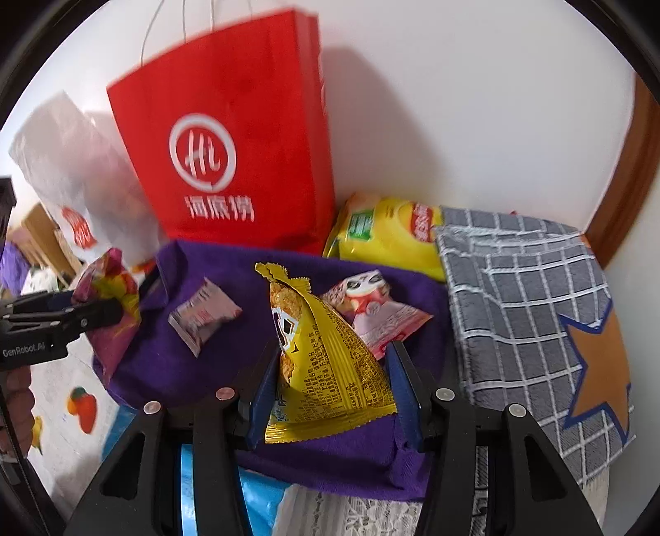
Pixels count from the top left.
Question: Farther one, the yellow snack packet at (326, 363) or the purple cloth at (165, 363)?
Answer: purple cloth

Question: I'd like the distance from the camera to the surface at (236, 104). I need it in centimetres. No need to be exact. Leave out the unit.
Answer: 16

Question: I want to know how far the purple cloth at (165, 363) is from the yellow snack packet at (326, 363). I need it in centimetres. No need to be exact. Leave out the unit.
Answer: 22

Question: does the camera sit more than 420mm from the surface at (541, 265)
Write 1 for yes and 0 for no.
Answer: 0

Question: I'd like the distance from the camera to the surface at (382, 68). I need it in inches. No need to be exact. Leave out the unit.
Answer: 8

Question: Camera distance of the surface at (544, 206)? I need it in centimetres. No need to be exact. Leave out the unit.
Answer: 28

